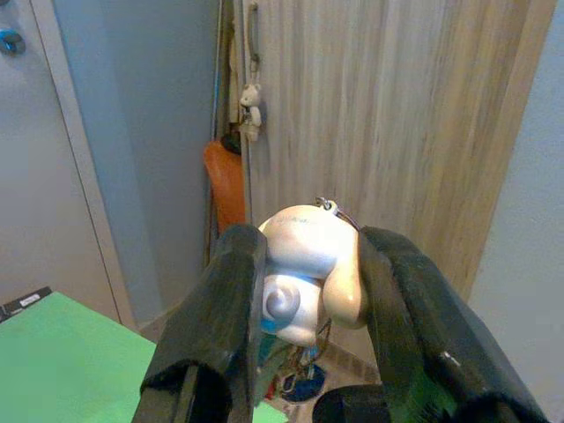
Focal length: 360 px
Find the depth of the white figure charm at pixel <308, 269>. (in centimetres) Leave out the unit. 9.8
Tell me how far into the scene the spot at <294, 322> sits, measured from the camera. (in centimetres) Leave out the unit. 9.6
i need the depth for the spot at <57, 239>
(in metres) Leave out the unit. 0.881
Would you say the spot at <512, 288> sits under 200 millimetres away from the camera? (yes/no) No
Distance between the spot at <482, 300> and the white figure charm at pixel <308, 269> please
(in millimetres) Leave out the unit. 457
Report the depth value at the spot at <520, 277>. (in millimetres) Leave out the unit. 429
